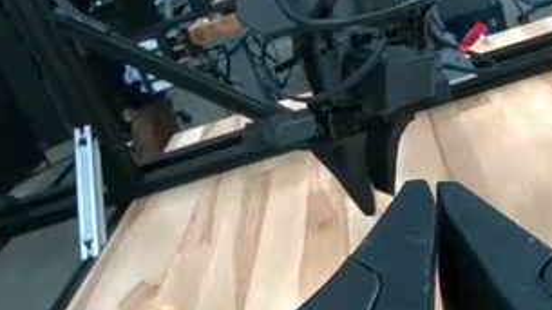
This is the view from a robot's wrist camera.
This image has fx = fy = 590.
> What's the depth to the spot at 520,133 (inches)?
21.3 in
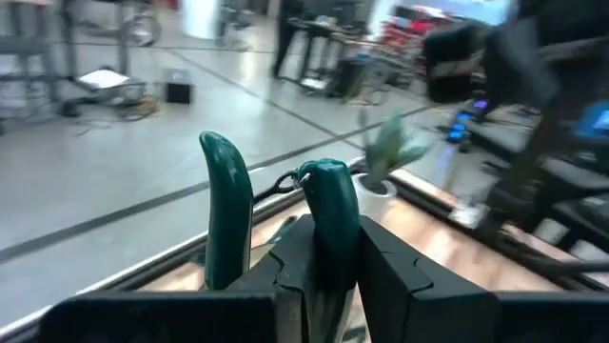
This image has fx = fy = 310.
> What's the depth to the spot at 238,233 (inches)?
4.0 in
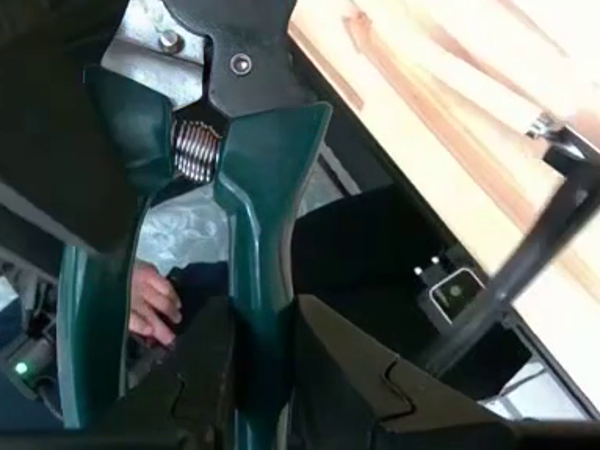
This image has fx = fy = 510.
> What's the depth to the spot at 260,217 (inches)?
3.9 in
